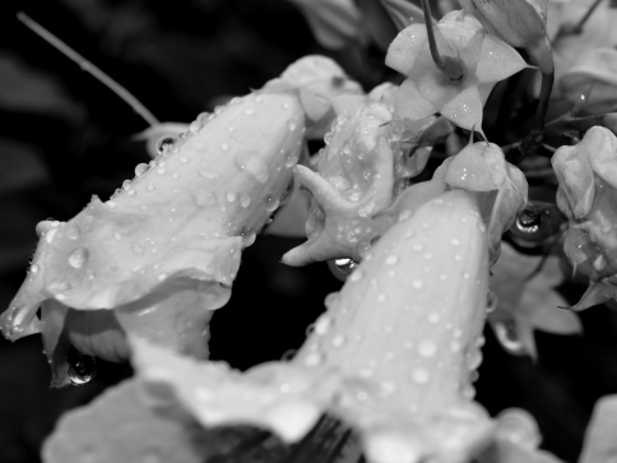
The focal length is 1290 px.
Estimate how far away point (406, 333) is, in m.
0.14
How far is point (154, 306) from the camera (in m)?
0.14
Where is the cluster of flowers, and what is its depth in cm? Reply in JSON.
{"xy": [384, 379], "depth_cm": 13.0}
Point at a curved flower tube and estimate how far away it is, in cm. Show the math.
Location: (386, 339)
Edge pixels: (203, 424), (520, 202)
Size in the image = √((520 − 203)² + (424 − 202)²) = 387 px
True size ≈ 4.0 cm
Distance from the camera = focal length × true size / size in the image = 1290 × 4.0 / 387 = 13.3 cm
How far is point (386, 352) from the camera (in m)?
0.13
